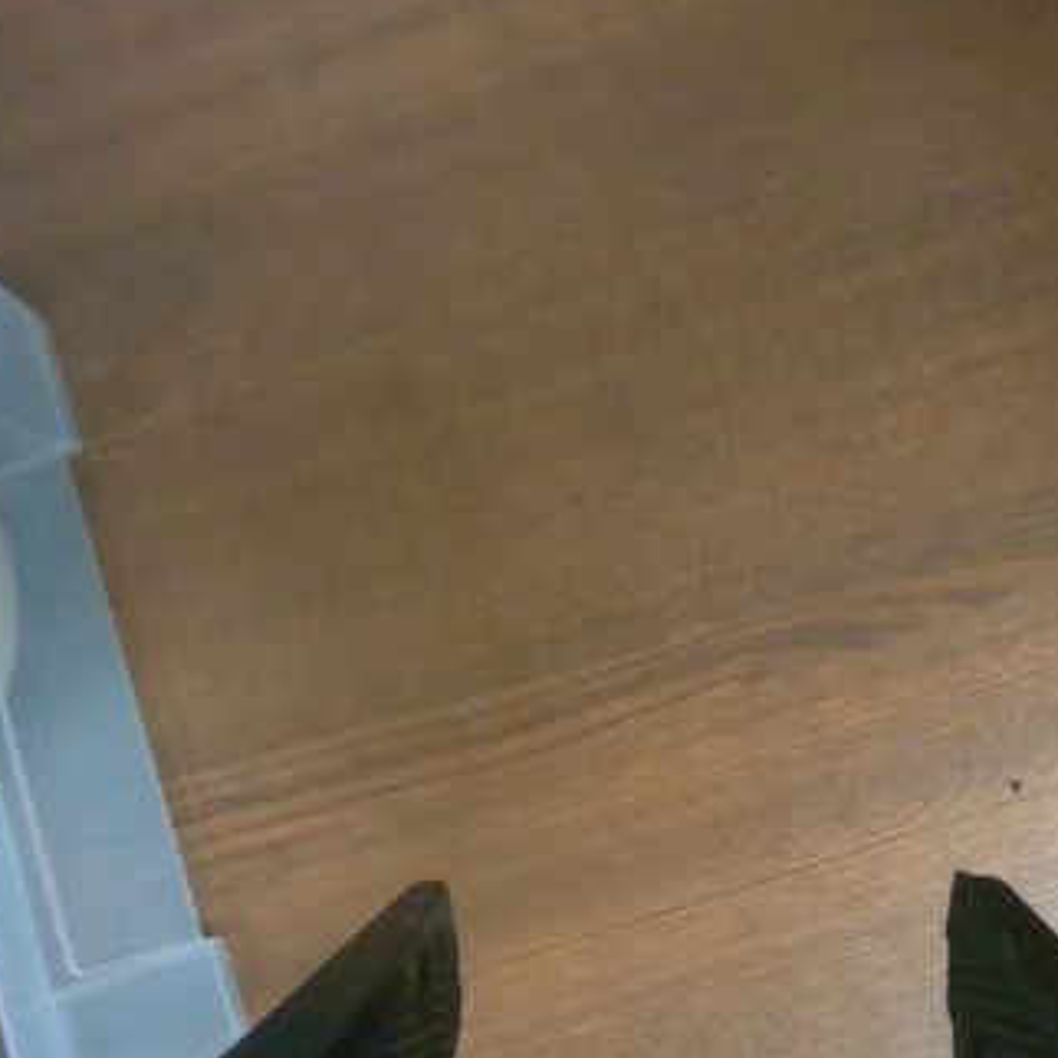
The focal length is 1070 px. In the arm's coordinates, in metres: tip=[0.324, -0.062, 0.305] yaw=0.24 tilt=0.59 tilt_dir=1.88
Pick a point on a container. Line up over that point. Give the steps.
Container: pixel (18, 1007)
Going straight down, the gripper lands at: (721, 770)
Offset right in the image ~ -0.182 m
Offset up in the image ~ -0.056 m
Image right, in the arm's axes = (cos(yaw), sin(yaw)) = (cos(0.24), sin(0.24)) = (0.971, 0.238)
Image up, in the arm's axes = (-sin(yaw), cos(yaw)) = (-0.238, 0.971)
Move = offset right * image right + offset up * image up = -0.182 * (0.971, 0.238) + (-0.056) * (-0.238, 0.971) = (-0.163, -0.098) m
Goal = tip + move = (0.324, -0.062) + (-0.163, -0.098) = (0.161, -0.160) m
Length of the move = sqrt((-0.163)**2 + (-0.098)**2) = 0.190 m
Lined up already (within 0.02 m)? 0.190 >= 0.02, so no
